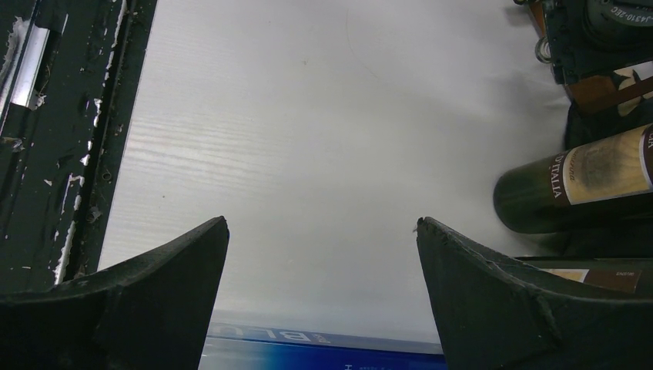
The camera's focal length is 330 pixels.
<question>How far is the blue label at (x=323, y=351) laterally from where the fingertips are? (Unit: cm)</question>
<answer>0.1 centimeters to the right</answer>
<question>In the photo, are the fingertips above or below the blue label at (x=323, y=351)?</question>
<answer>above</answer>
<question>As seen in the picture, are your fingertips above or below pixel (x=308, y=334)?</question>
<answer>above</answer>
